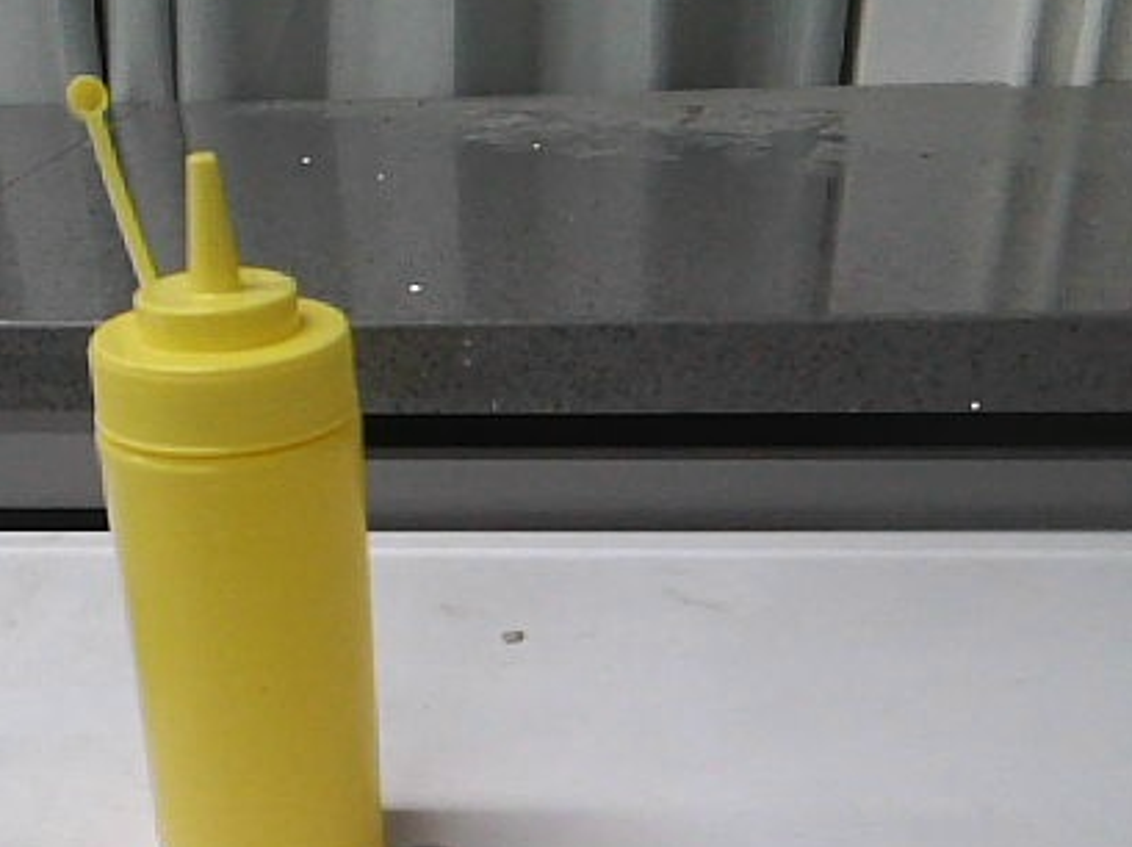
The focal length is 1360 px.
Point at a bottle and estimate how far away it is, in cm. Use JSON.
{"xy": [225, 397], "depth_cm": 30.0}
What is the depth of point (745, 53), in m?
1.094
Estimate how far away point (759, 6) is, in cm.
107.1
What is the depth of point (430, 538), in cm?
59.0
